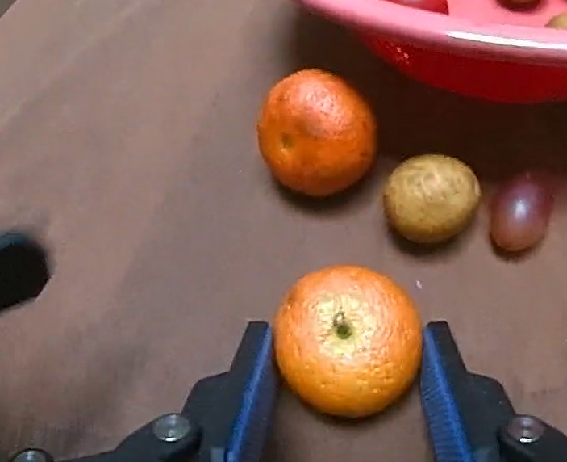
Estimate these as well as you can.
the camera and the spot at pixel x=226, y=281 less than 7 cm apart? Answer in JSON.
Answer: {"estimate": false}
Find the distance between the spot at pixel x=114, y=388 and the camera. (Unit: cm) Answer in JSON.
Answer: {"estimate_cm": 15}
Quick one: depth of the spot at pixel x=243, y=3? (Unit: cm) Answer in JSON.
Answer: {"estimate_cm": 23}
